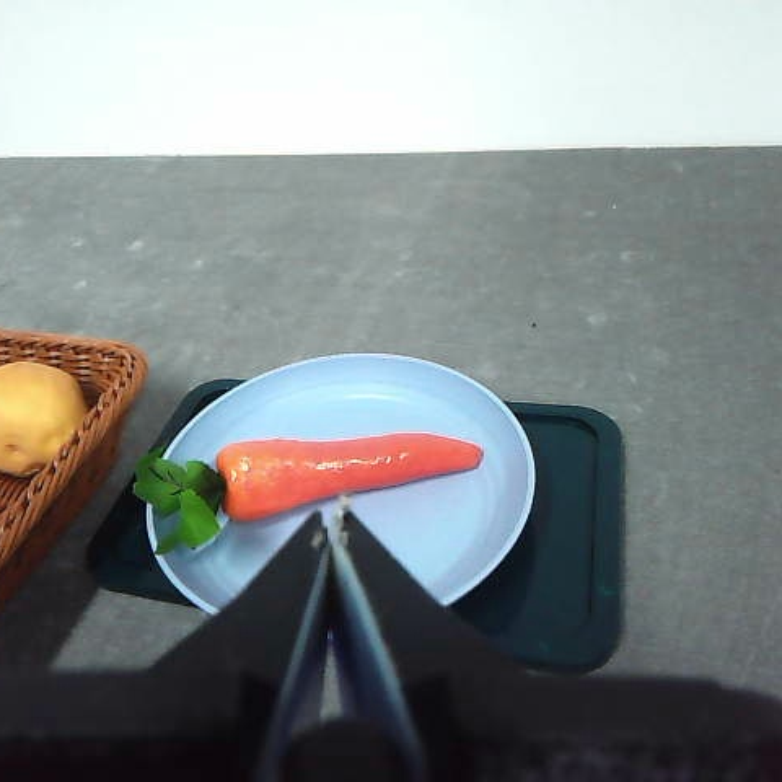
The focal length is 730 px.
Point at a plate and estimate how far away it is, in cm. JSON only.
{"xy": [450, 528], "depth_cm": 36.6}
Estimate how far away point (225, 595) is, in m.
0.347
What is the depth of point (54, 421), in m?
0.401
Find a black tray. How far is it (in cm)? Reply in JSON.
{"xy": [548, 606], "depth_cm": 33.1}
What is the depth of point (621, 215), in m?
0.591
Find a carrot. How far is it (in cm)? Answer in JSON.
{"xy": [272, 476], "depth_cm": 36.9}
